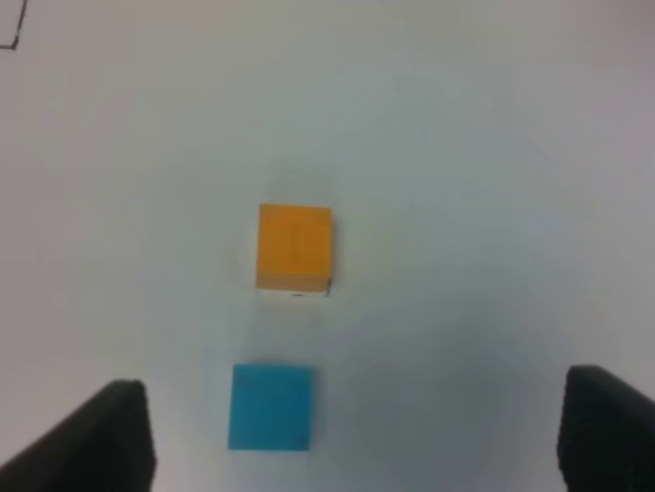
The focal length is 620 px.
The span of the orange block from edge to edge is 40 mm.
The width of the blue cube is 40 mm.
